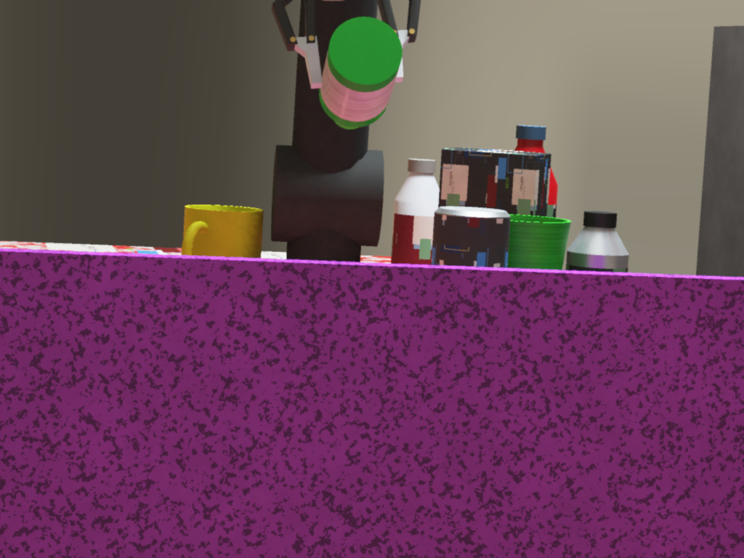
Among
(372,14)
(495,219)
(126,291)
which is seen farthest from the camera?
(372,14)

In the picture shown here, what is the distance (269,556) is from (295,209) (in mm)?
634

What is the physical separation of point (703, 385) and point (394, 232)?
0.819 m

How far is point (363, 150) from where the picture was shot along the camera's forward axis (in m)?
2.034

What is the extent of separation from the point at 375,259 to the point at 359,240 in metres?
0.633

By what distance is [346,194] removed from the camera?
2.016 meters

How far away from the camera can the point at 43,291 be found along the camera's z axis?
138.5cm

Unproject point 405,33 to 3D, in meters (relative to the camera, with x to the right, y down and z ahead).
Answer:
(0.028, -0.200, 1.729)

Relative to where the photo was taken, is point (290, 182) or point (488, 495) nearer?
point (488, 495)

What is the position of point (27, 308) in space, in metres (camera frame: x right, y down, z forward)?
(-0.225, 0.019, 1.384)

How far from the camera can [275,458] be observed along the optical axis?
1427 millimetres

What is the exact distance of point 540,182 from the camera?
6.646 feet

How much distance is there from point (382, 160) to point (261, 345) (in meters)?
0.641

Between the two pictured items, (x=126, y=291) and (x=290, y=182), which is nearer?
(x=126, y=291)

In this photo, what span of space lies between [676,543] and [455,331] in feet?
0.732

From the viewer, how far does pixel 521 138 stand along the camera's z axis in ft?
6.939

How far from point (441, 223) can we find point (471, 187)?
214 mm

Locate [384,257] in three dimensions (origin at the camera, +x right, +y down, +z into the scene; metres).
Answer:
(0.016, -0.027, 2.705)

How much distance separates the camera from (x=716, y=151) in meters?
2.761

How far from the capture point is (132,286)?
1.396m

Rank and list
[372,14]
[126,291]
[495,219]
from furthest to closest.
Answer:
[372,14], [495,219], [126,291]

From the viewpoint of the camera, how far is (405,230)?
7.384 feet
